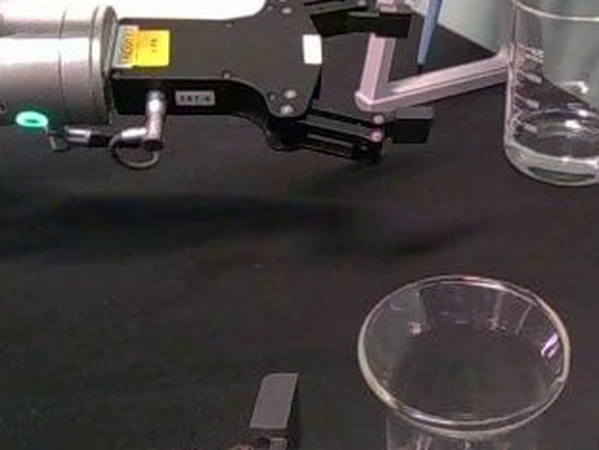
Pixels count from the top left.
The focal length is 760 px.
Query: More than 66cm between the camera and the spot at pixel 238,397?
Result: no
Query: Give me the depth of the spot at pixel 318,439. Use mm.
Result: Around 328mm.
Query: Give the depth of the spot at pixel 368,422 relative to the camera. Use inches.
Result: Depth: 13.1in.
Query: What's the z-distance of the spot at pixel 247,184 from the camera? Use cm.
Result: That's 50.7cm.
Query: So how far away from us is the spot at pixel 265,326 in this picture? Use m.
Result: The camera is 0.390m from the spot at pixel 265,326.
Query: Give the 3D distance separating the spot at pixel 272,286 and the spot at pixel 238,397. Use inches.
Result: Estimated: 3.1in.
